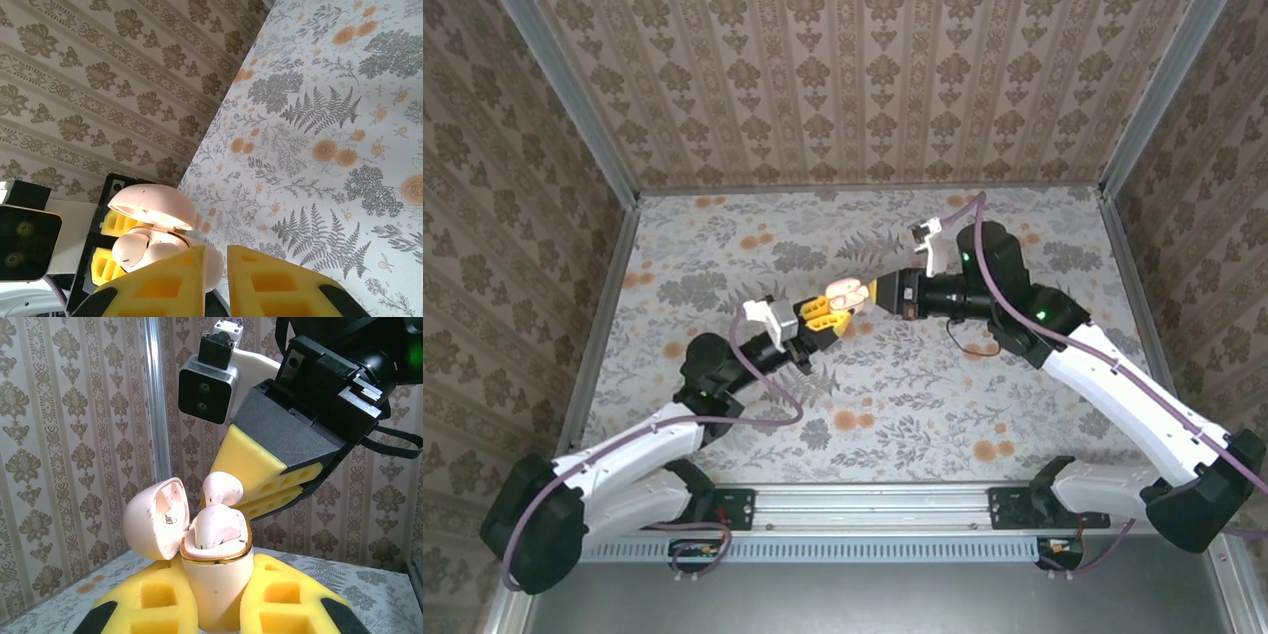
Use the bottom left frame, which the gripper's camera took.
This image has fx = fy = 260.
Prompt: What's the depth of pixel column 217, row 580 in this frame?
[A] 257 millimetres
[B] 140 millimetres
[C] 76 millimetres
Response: C

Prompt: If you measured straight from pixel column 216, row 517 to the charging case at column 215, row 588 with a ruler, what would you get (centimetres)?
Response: 2.1 centimetres

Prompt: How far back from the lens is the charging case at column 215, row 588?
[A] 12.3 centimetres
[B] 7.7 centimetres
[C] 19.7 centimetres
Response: B

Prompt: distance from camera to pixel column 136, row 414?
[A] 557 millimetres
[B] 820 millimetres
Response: B

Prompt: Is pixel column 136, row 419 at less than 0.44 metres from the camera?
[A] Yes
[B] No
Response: B

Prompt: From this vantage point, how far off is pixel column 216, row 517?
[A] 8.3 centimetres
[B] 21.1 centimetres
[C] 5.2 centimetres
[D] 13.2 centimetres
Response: A

